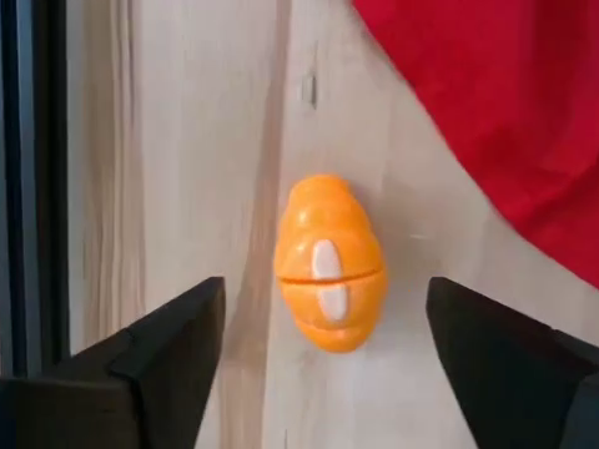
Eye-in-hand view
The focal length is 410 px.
Gust hitting the red cloth at (552, 80) on its centre-facing side: would it move left or right in the photo?
right
Is the red cloth at (552, 80) closer to the image's left edge than to its right edge?
no
